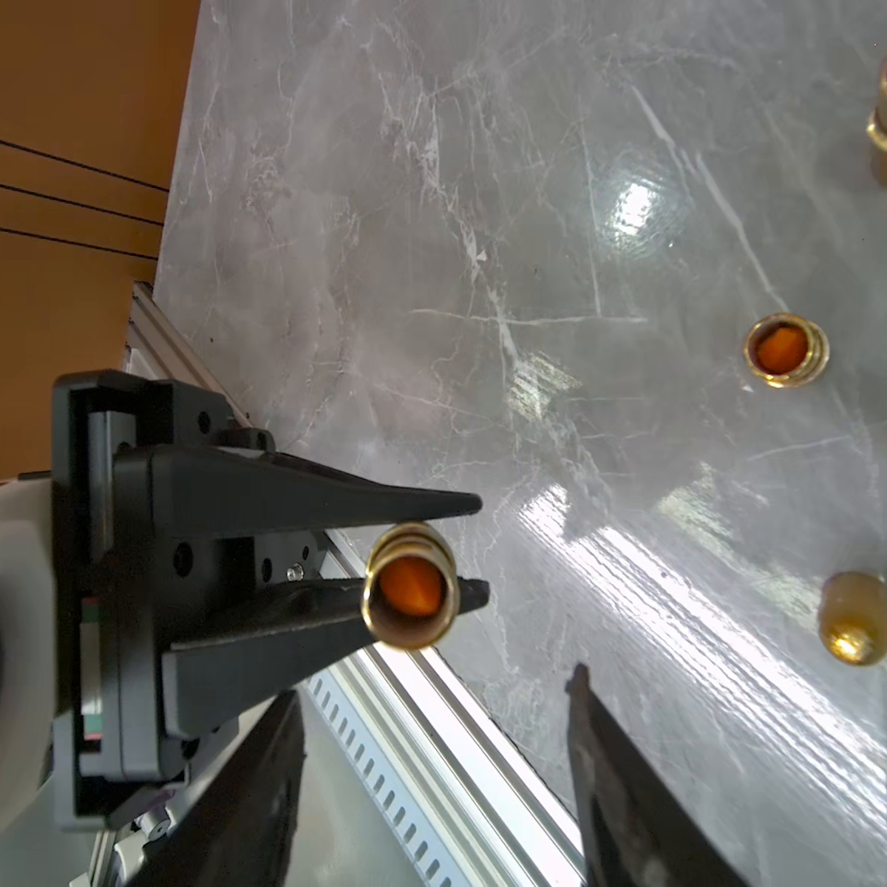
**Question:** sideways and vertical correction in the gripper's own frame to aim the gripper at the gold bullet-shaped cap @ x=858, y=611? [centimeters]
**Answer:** 12.3 cm to the right, 2.1 cm down

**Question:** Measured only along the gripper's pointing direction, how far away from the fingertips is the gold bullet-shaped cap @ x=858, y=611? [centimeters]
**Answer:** 4.7 cm

